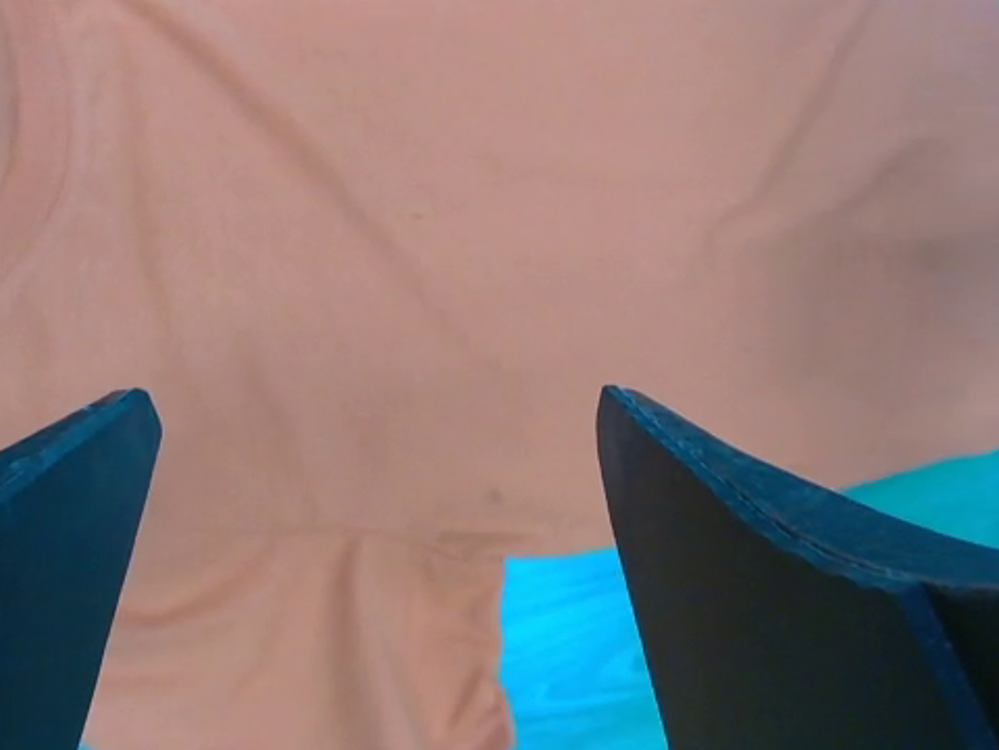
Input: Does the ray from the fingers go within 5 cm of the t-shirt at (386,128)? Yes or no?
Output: no
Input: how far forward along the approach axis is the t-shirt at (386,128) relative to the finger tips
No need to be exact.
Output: approximately 0.20 m
